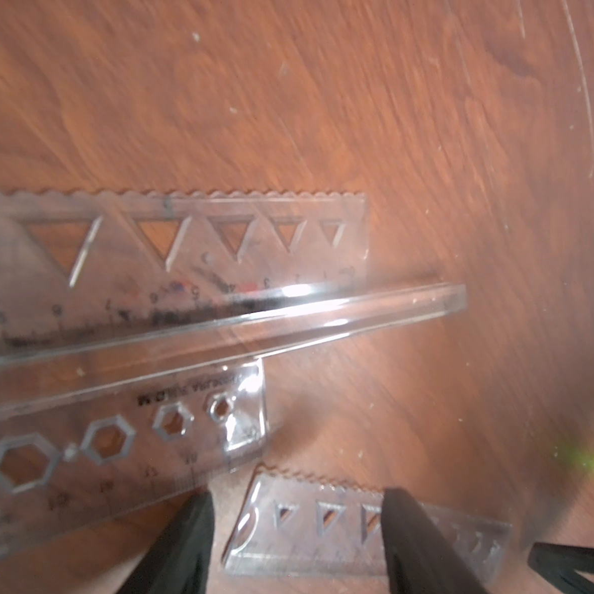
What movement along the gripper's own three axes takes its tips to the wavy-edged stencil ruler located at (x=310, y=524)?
Right 0.003 m; down 0.029 m; forward 0.011 m

